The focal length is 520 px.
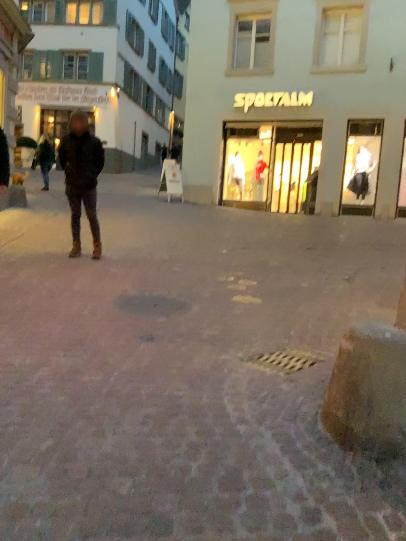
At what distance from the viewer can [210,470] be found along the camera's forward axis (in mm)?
2075

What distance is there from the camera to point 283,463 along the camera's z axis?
7.12ft

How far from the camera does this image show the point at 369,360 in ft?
7.38

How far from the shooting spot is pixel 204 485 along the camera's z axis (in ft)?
6.48

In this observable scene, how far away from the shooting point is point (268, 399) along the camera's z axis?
110 inches

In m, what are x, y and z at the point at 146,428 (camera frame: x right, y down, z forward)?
(-0.26, 0.72, 2.36)

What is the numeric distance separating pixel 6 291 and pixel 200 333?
5.90ft

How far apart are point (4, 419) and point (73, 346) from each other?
41.9 inches

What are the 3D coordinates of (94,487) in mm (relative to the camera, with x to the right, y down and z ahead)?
(-395, 796, 1903)

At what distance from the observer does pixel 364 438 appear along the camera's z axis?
7.36ft

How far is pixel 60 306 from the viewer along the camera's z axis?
420 centimetres

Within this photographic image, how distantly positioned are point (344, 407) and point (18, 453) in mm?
1378

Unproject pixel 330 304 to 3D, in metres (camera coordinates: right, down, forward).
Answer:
(1.21, 0.32, 4.93)

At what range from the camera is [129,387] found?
280cm

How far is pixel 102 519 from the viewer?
1.75 meters

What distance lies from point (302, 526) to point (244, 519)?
205mm
